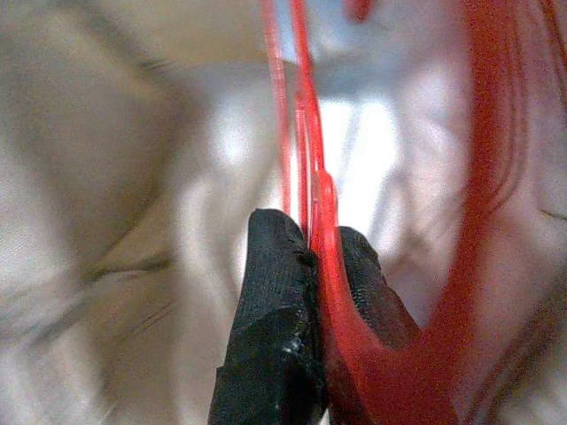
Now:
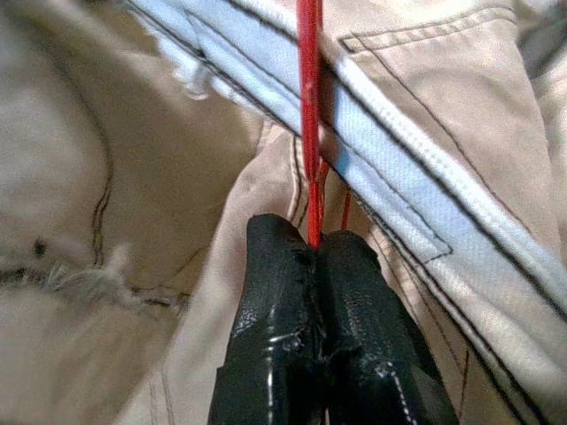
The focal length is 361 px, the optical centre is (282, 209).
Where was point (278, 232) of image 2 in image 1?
on the gripper
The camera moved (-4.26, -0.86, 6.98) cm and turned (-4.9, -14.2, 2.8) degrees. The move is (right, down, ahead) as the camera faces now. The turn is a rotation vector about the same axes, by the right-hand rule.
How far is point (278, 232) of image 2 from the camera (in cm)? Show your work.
Match in image 1: it moves with the camera, so can't triangulate
Estimated depth: about 8.2 cm
